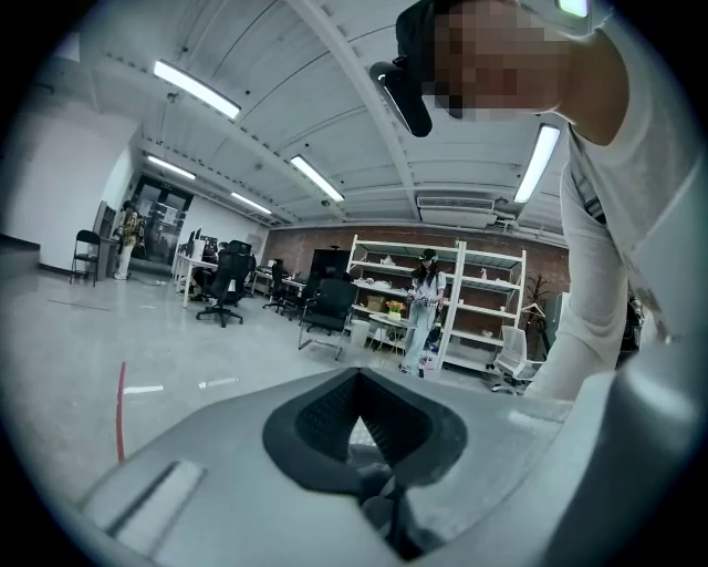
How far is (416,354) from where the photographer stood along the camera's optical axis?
193.6cm

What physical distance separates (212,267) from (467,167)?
13.298 feet

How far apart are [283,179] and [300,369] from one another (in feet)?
12.135

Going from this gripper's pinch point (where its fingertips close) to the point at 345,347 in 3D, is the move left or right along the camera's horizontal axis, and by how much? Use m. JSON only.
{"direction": "left", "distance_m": 0.189}

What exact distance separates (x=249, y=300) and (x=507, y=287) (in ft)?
17.681

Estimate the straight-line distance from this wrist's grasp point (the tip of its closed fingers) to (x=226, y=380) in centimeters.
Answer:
145.2

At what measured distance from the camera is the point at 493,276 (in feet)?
8.319

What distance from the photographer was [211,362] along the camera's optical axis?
1.070m

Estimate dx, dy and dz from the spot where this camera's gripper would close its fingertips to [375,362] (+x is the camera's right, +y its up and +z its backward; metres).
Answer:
(0.231, -0.972, -1.993)

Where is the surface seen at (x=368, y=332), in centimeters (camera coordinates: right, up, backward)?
(20.0, -83.2, -288.0)

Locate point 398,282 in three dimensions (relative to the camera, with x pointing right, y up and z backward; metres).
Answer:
(0.842, 0.054, -3.358)

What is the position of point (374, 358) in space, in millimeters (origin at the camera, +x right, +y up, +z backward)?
(239, -1029, -2252)

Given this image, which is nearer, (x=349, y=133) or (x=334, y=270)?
(x=349, y=133)

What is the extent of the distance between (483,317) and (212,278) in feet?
14.456

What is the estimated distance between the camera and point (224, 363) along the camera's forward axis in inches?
44.52

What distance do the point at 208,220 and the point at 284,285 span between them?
10.500 feet

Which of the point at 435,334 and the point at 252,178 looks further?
the point at 252,178

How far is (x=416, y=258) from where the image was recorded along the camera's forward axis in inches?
126.86

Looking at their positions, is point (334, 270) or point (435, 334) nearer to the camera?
point (435, 334)

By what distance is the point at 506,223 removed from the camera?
2196 millimetres

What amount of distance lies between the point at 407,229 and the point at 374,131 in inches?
84.10

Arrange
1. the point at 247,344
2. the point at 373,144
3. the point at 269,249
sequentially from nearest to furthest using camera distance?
the point at 247,344
the point at 373,144
the point at 269,249

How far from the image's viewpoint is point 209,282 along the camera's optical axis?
75.09 inches

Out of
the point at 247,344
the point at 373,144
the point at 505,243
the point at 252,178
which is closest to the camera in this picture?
the point at 247,344

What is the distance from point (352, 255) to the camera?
3.321 m

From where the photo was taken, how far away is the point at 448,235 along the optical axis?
3.042 m

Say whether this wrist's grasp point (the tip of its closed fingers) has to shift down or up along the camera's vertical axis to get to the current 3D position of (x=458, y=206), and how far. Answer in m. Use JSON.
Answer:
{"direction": "up", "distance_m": 1.344}
